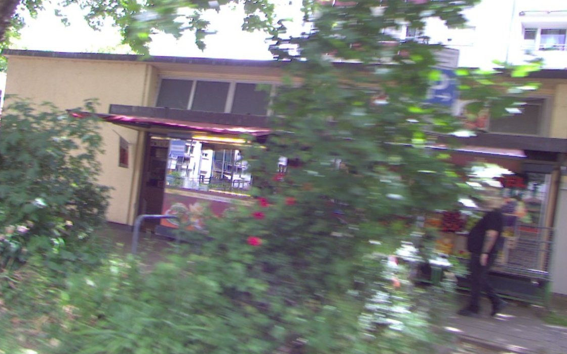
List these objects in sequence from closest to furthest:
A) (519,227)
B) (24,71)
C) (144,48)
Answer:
(144,48) < (519,227) < (24,71)

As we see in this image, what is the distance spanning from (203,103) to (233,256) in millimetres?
8391

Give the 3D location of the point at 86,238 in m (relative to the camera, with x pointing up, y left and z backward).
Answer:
(-0.78, 2.61, -6.42)

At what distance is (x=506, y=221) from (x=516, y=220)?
5.56 ft

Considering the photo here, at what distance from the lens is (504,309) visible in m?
7.14

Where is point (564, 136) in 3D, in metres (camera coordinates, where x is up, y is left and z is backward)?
(0.68, -5.04, -9.37)

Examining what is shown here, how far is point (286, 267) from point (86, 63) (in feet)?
34.6

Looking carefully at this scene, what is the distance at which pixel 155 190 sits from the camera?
612 inches

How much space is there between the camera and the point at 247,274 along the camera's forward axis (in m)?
4.08

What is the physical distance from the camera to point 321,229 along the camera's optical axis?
4083 mm

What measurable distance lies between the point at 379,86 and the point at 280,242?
62.3 inches

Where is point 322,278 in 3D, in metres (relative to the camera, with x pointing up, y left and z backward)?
(-0.83, -0.32, -4.23)

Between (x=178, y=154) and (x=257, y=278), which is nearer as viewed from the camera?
(x=257, y=278)

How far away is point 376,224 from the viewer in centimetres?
393

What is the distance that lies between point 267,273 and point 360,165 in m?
1.53

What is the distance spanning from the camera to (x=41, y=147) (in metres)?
4.85

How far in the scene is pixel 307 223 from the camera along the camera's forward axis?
4.29 meters

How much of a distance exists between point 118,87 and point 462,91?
10176 millimetres

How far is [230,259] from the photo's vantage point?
13.3ft

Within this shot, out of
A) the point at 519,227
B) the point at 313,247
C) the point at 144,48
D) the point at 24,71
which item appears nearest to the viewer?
the point at 144,48

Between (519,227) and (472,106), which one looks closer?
(472,106)

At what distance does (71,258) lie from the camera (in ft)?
17.2

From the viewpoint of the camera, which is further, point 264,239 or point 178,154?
point 178,154
